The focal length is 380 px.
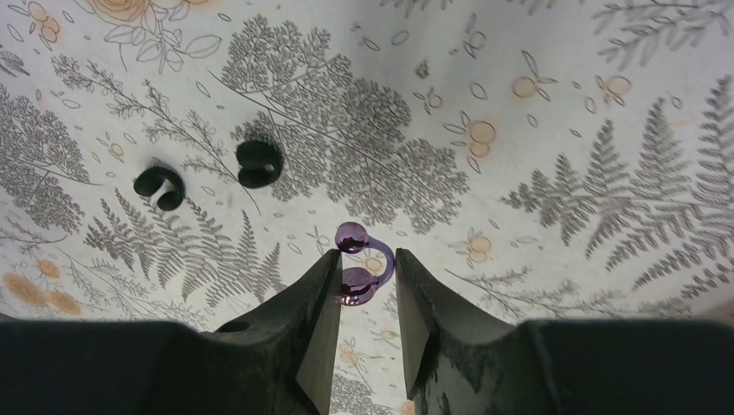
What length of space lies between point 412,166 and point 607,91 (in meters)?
0.084

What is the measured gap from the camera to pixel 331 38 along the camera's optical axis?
15.7 cm

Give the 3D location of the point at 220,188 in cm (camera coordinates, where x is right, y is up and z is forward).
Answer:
(-8.6, 1.3, 21.3)

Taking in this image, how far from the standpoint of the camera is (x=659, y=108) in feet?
0.466

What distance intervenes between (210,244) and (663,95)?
0.244 metres

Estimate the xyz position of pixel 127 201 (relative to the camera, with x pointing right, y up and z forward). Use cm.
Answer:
(-15.4, 0.7, 23.6)

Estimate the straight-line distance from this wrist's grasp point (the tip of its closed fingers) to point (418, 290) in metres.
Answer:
0.053

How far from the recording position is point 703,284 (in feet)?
0.576

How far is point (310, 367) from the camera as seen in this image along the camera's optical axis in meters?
0.076

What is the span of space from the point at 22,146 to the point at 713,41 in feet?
1.160

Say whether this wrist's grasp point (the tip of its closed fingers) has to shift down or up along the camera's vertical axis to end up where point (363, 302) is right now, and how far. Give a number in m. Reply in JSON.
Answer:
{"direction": "down", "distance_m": 0.022}

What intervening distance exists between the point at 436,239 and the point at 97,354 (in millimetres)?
175

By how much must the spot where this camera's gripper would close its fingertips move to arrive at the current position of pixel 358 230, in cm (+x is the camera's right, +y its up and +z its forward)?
(-0.4, 1.0, 0.9)

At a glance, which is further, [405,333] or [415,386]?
[405,333]

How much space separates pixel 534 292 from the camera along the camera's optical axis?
20.0cm

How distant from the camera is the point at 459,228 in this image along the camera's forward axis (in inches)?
7.49

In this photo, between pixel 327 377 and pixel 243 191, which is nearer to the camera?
pixel 327 377

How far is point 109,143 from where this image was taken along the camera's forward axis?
215 mm

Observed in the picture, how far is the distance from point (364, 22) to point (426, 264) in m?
0.124

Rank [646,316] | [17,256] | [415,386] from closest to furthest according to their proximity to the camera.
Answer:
[415,386], [646,316], [17,256]

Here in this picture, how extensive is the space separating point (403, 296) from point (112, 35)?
18.6cm

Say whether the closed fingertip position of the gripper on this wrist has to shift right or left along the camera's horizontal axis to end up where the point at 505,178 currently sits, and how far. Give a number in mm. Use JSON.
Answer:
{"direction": "right", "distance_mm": 63}

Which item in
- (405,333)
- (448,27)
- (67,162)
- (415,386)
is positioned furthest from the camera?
(67,162)

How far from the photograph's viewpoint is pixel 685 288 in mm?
179

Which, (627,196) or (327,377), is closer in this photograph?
(327,377)

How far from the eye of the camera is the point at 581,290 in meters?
0.193

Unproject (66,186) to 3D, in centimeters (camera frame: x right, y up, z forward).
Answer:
(-19.9, 1.7, 24.3)
